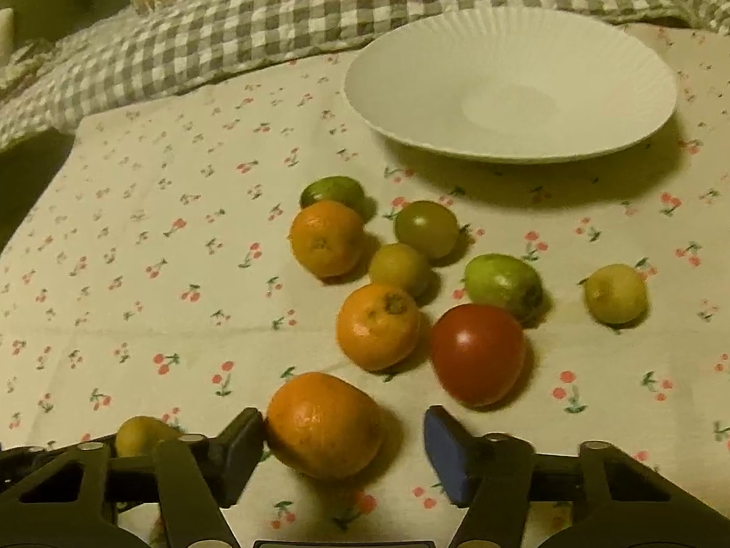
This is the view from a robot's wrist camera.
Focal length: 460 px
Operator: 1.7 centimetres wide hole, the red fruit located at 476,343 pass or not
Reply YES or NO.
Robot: NO
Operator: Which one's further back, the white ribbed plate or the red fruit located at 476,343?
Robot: the white ribbed plate
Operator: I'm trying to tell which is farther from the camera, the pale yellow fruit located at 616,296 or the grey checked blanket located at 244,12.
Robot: the grey checked blanket
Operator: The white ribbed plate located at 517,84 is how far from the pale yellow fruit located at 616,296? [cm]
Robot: around 20.2 centimetres
